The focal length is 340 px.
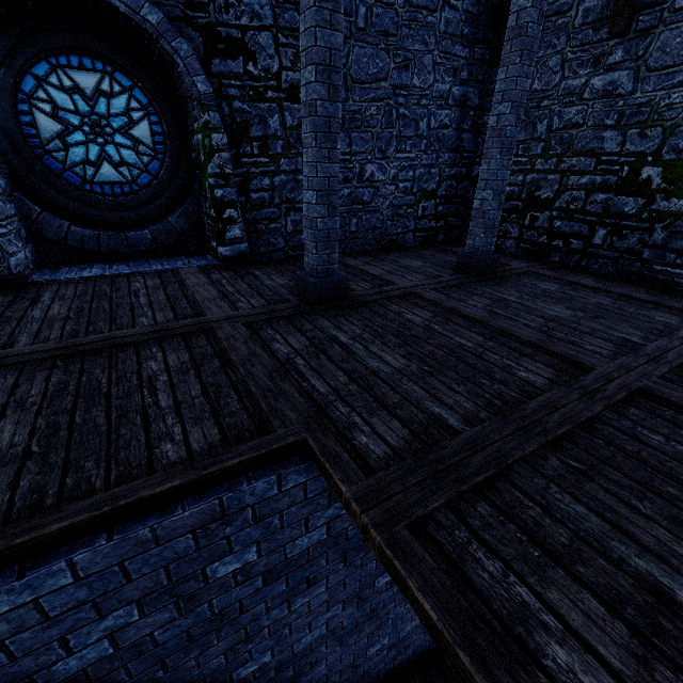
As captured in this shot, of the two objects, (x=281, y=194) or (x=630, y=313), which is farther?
(x=281, y=194)

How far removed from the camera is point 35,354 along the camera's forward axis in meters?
3.27

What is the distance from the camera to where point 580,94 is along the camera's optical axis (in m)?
6.49

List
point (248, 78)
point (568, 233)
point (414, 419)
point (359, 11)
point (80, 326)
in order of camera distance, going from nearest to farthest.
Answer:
point (414, 419) → point (80, 326) → point (248, 78) → point (359, 11) → point (568, 233)

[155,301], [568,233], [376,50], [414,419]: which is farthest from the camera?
[568,233]

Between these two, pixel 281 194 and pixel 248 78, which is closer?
pixel 248 78

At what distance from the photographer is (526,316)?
4.57 metres

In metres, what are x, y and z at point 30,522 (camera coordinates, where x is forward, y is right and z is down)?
(1.74, -1.58, 0.92)

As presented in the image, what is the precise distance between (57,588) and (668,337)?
5880 millimetres

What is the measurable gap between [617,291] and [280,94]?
6595mm

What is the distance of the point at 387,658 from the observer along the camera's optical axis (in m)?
4.79

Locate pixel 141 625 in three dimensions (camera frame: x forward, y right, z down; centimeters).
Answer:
(216, -127, 180)

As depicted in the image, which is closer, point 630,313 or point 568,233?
point 630,313

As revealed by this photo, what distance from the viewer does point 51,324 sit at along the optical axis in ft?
12.9

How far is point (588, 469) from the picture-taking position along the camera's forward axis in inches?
86.3

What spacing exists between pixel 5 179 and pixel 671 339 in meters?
9.29

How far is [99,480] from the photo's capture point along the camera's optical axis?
6.61 ft

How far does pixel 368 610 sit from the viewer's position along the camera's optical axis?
3.83 meters

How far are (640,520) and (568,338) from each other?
2.53 metres

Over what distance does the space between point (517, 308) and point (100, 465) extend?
4.99 meters

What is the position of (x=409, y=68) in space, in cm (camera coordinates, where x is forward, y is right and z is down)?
(696, 138, -556)

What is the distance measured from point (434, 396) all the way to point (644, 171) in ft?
21.0

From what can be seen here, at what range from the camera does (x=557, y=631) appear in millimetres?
1401
